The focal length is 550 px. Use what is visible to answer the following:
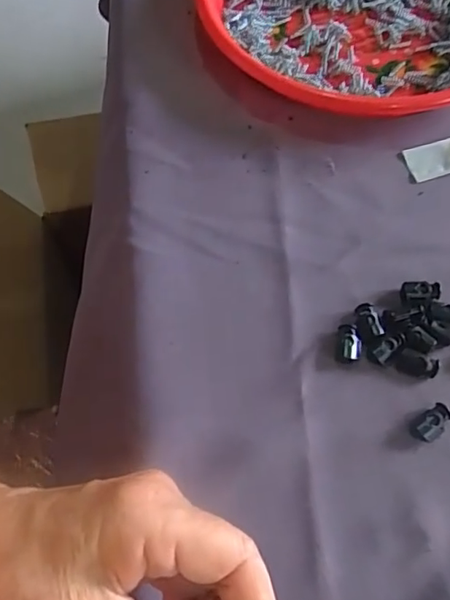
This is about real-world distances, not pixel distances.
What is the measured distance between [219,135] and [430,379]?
0.20 metres

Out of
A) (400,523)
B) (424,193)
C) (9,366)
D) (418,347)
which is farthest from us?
(9,366)

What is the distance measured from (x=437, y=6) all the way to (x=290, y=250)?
228mm

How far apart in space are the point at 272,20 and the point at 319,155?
123 mm

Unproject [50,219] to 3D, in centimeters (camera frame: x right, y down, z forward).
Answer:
(-22.9, -10.6, 72.7)

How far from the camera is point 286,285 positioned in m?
0.31

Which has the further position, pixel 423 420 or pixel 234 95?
pixel 234 95

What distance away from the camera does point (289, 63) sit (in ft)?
1.25

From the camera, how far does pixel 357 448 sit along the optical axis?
273 millimetres

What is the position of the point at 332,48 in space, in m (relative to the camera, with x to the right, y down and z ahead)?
(0.075, -0.175, 0.387)

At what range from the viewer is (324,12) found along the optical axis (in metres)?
0.41

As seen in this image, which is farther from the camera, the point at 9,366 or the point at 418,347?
the point at 9,366

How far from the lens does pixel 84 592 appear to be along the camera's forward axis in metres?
0.18

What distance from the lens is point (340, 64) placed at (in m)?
0.38

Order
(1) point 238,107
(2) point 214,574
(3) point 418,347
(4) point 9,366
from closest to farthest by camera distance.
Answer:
(2) point 214,574, (3) point 418,347, (1) point 238,107, (4) point 9,366

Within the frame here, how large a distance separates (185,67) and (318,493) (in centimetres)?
29.8

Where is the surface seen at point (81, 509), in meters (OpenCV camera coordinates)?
(-0.049, 0.072, 0.186)

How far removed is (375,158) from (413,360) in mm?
138

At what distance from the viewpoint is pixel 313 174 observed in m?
0.35

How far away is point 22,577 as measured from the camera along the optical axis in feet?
0.58

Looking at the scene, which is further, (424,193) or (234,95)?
(234,95)

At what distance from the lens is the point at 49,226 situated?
714 millimetres

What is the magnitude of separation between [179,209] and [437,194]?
0.526ft
